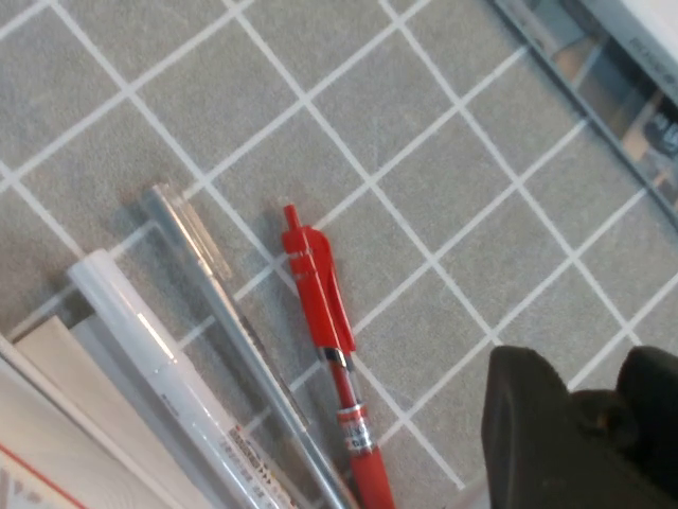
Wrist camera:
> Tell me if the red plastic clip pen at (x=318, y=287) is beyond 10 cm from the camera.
yes
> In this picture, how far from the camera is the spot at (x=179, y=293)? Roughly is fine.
22 cm
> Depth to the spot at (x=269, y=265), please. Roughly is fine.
23 cm
